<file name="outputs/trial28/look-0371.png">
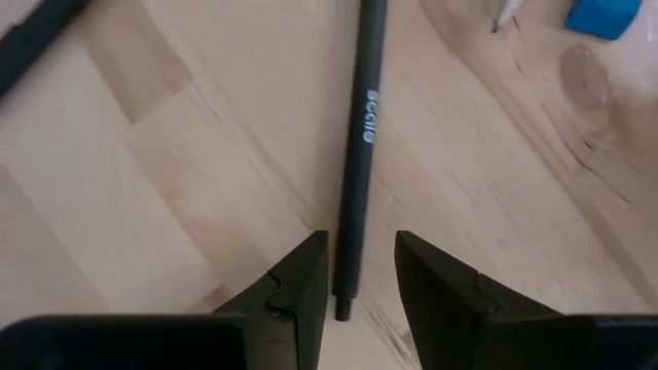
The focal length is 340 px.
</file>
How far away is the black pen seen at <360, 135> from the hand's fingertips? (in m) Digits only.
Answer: 0.038
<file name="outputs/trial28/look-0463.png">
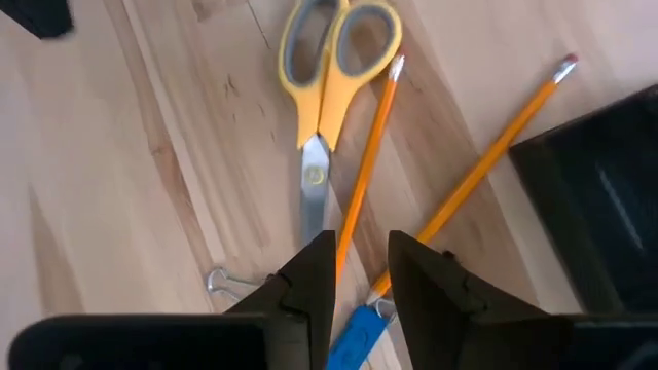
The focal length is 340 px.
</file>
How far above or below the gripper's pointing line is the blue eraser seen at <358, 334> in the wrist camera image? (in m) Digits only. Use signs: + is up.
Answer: -0.086
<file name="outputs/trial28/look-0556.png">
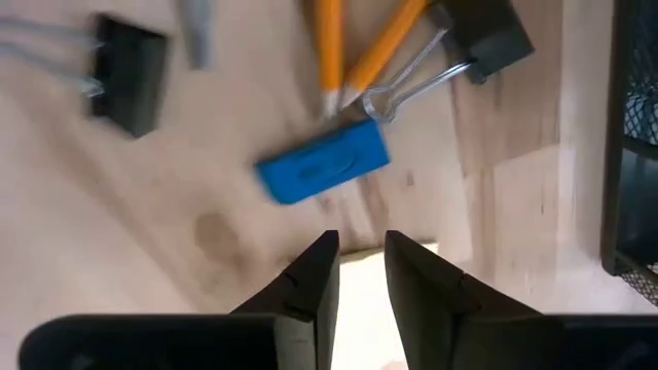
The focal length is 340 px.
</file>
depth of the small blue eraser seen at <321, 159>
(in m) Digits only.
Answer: 0.124
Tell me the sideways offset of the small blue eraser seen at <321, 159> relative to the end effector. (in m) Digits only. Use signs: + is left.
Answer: 0.016
